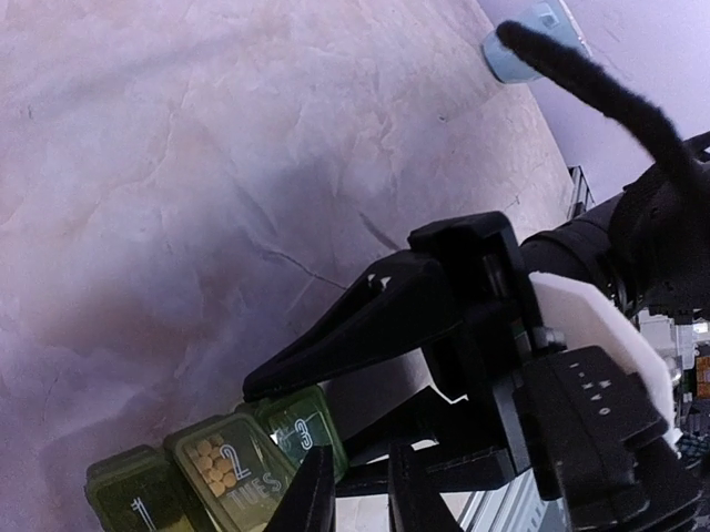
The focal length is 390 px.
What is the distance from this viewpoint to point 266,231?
16.1 centimetres

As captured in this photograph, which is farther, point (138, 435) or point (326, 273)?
point (326, 273)

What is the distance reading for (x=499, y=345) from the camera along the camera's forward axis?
117 mm

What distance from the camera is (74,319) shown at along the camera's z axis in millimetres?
103

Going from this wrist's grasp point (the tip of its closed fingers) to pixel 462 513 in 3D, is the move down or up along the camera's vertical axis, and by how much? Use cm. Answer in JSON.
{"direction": "down", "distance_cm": 10.8}

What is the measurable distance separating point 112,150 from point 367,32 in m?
0.197

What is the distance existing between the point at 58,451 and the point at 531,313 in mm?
161

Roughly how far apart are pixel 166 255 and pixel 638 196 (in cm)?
17.9

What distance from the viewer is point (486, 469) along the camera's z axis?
0.394 ft

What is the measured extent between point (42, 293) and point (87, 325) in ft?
0.061

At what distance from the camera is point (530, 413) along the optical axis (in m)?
0.074

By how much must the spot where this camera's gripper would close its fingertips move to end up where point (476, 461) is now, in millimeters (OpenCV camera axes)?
(40, 17, 25)

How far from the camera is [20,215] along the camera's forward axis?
9.5 centimetres

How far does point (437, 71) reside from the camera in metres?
0.296

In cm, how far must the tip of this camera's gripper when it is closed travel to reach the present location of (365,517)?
9.8

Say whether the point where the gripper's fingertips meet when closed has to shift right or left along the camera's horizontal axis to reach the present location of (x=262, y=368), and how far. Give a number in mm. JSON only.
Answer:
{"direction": "left", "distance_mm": 34}

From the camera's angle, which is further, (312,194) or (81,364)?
(312,194)

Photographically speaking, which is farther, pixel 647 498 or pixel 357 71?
pixel 357 71

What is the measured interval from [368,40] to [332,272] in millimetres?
171

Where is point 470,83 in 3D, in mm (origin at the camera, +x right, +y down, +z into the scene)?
(110, -176, 338)

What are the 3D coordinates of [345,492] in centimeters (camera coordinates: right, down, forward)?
(-0.4, 8.3, 12.7)

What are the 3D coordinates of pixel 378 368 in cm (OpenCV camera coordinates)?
(1.1, 5.0, 18.8)

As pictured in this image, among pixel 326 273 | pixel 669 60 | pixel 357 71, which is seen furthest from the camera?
pixel 669 60

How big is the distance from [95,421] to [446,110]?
0.988 feet

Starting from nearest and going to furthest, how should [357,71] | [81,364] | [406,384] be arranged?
[81,364] < [406,384] < [357,71]

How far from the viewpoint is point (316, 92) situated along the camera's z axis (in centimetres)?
19.7

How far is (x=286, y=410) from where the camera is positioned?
4.80 inches
